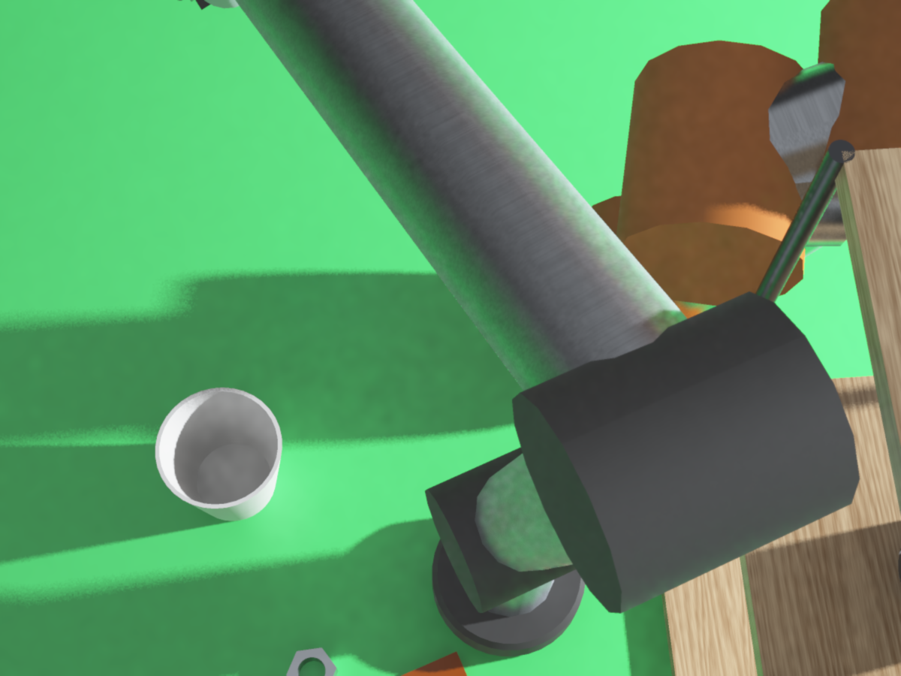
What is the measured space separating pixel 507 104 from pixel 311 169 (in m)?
0.180

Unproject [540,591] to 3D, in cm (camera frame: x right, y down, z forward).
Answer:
(6.2, 17.6, 99.4)

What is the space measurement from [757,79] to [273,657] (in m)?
0.560

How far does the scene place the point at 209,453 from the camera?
3.681ft

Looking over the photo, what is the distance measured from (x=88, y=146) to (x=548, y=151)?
1.293 feet

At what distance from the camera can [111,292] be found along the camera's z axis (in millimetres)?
1178

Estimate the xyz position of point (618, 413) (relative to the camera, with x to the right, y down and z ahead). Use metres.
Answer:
(0.057, 0.026, 0.485)

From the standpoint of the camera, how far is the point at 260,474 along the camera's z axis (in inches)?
43.95

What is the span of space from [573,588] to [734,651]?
0.421 feet

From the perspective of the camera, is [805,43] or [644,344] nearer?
[644,344]

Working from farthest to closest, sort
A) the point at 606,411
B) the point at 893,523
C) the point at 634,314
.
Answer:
the point at 893,523 → the point at 634,314 → the point at 606,411

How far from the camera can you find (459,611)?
3.433 ft

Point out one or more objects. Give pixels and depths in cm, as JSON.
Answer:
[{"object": "cup", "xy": [221, 452], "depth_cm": 112.3}]

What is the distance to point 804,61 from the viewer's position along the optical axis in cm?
126.5

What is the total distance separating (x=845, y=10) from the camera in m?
0.793

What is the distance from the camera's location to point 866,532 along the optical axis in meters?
0.807

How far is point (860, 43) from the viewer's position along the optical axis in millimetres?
774

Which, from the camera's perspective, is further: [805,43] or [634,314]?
[805,43]
